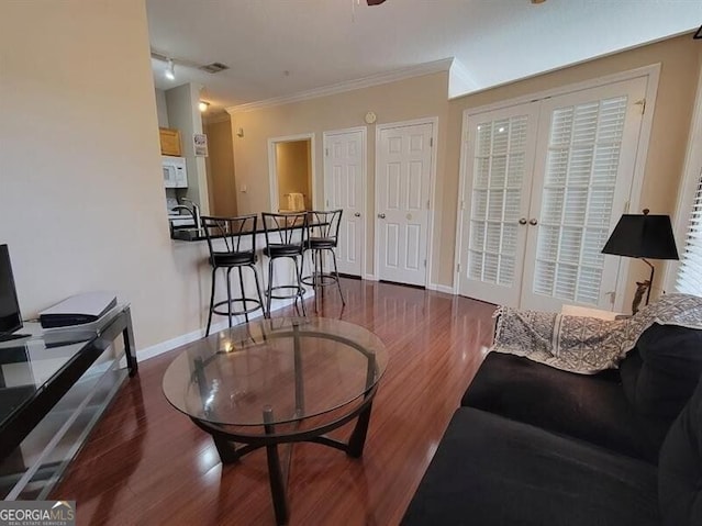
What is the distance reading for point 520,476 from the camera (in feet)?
3.29

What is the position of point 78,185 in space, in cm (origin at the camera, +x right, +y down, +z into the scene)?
(-170, -49, 213)

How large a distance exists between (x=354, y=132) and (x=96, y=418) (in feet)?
13.4

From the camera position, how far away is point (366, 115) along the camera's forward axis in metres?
4.48

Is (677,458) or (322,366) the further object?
(322,366)

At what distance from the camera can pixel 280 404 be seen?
1528 millimetres

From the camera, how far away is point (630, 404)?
4.32 feet

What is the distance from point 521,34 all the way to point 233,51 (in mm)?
2872

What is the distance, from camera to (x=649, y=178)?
2681 mm

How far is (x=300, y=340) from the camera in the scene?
6.81 feet

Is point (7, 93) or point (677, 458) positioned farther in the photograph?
point (7, 93)

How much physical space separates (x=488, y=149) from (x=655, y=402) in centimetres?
302

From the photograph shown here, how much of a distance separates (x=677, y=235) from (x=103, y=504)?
361 centimetres

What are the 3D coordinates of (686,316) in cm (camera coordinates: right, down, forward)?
(122, 20, 125)

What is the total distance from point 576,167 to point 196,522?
364 centimetres

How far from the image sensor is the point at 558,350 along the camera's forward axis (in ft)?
5.53

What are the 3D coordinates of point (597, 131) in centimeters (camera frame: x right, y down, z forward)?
(210, -112, 291)

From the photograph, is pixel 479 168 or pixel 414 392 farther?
pixel 479 168

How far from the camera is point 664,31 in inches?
128

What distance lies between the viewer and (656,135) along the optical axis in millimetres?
2619

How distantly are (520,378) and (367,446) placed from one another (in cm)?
80

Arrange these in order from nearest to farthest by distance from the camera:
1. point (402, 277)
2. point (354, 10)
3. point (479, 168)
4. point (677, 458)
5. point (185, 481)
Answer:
point (677, 458), point (185, 481), point (354, 10), point (479, 168), point (402, 277)

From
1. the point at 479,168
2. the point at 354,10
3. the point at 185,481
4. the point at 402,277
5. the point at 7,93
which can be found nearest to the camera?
the point at 185,481
